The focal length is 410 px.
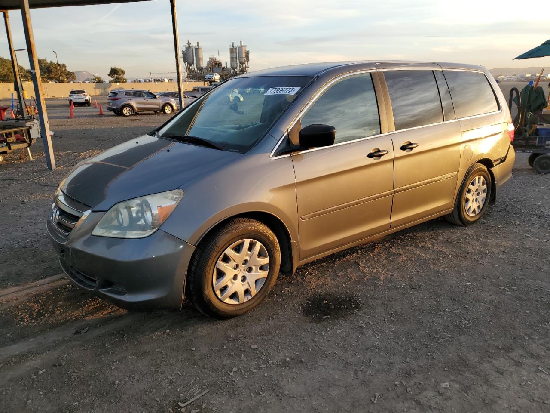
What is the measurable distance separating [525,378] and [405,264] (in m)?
1.67

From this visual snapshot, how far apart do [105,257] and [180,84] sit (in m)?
11.6

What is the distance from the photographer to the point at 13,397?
2418 millimetres

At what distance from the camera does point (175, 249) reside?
8.94 ft

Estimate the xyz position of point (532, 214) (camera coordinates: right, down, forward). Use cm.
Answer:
(340, 11, 545)

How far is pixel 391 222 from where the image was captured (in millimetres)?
3998

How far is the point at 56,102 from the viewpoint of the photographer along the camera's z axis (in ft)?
142

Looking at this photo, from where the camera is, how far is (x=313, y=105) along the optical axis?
3.41 meters

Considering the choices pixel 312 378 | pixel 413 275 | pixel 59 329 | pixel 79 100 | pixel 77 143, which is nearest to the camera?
pixel 312 378

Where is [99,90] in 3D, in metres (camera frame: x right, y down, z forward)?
(-25.10, -16.50, 58.91)

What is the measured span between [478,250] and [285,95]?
264 centimetres

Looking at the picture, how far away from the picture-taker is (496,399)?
2.33 metres

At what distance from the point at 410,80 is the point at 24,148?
11.2 m

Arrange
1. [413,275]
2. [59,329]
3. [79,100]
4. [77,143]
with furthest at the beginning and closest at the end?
[79,100] → [77,143] → [413,275] → [59,329]

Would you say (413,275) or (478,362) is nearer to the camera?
(478,362)

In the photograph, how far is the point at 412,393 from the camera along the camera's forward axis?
7.82 ft

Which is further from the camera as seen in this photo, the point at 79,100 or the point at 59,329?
the point at 79,100

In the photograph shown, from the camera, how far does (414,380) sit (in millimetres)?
2490

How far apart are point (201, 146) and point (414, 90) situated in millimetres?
2207

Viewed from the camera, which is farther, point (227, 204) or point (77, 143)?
point (77, 143)

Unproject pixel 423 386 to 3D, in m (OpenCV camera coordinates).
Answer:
(0.88, 1.07, 2.44)

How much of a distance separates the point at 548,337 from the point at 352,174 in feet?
6.03

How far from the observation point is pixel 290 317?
3.19 m
